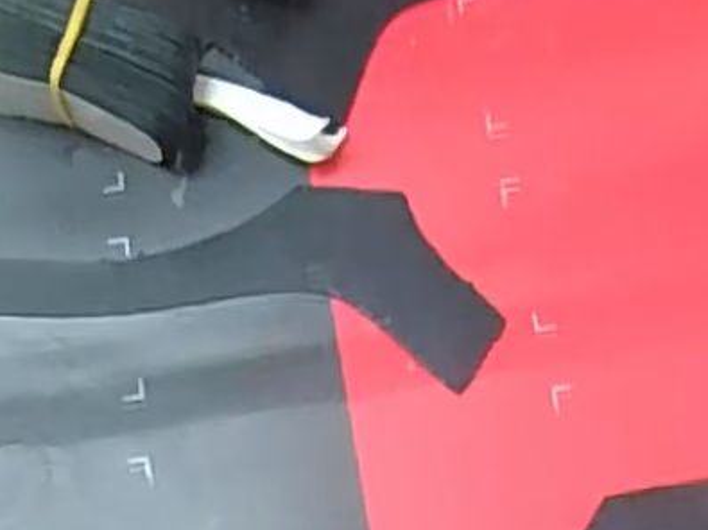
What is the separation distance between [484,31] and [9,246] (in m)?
0.17

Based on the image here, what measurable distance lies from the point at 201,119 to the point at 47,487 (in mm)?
127

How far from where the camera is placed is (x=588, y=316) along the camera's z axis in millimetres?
362

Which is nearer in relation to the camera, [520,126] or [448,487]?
[448,487]

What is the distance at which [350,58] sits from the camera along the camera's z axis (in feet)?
1.30

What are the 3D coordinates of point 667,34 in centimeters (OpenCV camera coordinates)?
(10.4, -7.6, 40.3)

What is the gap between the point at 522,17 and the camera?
15.94 inches

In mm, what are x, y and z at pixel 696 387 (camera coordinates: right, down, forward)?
(100, 36, 351)

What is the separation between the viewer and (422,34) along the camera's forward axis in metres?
0.40

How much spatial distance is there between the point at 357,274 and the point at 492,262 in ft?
0.14

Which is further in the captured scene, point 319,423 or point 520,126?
point 520,126

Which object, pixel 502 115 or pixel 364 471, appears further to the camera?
pixel 502 115

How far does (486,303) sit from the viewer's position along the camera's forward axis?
1.195 ft

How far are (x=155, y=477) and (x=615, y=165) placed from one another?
17.3 centimetres

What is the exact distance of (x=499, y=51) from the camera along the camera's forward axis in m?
0.40

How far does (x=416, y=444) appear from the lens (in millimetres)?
345

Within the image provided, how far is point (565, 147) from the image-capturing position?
0.39m

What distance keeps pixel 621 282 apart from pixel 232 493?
133 mm

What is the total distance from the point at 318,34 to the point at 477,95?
0.185 feet

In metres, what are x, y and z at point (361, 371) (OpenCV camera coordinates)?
(0.002, 0.031, 0.356)

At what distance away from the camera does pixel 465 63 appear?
1.306 ft
